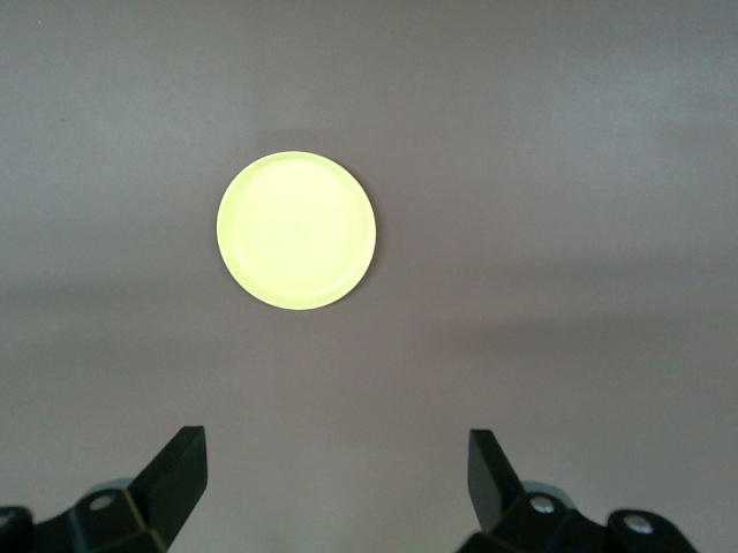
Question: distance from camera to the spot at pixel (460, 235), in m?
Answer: About 0.534 meters.

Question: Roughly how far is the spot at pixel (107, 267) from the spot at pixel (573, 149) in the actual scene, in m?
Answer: It comes to 0.574 meters.

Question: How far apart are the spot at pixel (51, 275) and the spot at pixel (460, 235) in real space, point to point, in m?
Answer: Straight line: 0.505 meters.

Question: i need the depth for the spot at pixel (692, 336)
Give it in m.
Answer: Depth: 0.560 meters.

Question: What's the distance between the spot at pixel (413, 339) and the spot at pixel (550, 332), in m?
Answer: 0.173 meters

